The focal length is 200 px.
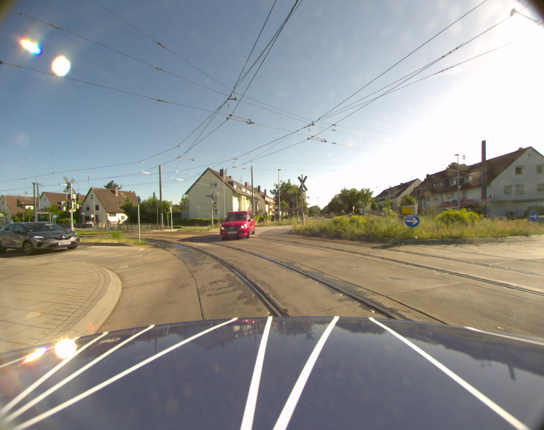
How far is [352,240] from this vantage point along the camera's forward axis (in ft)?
35.3

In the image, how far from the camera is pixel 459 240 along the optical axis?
8.25 m

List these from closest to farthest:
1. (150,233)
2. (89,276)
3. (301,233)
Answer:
(89,276) → (301,233) → (150,233)

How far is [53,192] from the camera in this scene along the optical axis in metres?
55.6

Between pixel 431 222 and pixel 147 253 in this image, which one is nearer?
pixel 147 253

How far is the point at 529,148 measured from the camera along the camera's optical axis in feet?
96.1

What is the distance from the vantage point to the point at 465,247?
7.71 m

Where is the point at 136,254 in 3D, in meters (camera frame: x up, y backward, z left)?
(-1.90, -9.34, 6.53)

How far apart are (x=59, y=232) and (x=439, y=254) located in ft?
58.4

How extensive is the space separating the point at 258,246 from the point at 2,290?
7.93 meters

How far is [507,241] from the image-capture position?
7935 mm

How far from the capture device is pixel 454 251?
7208 millimetres

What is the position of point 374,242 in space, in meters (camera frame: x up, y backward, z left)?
(-1.36, -9.71, -5.05)

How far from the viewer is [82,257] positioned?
903 centimetres

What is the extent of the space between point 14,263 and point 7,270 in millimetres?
1860

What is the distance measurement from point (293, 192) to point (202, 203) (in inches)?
1001

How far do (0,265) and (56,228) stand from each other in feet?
14.4

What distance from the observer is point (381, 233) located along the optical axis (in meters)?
10.4

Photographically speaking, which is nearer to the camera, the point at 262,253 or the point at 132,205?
the point at 262,253

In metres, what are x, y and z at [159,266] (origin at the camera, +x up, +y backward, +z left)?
(-1.83, -6.96, 4.04)

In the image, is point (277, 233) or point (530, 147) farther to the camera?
point (530, 147)

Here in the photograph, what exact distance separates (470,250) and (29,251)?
19.0 meters

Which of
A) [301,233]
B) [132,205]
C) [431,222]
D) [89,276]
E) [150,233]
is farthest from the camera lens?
[132,205]
